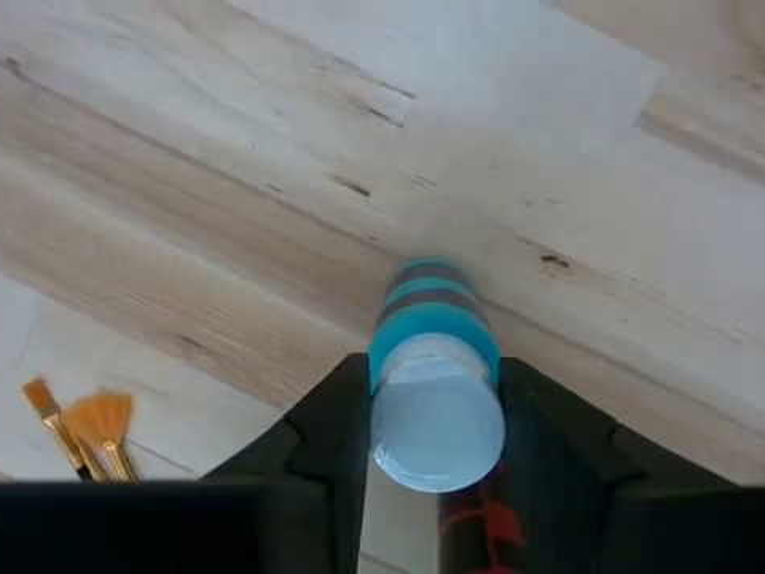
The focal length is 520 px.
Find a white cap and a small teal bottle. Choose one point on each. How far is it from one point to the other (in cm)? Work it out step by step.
White cap: at (437, 412), depth ≈ 10.0 cm
Small teal bottle: at (434, 351), depth ≈ 10.2 cm
Difference across the image ≈ 1.1 cm
Depth difference = 10.2 − 10.0 = 0.2 cm
Straight-line distance = √(difference across the image² + depth difference²) = √(1.1² + 0.2²) = 1.1 cm
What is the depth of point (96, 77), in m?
0.186
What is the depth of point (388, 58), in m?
0.177
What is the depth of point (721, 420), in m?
0.196
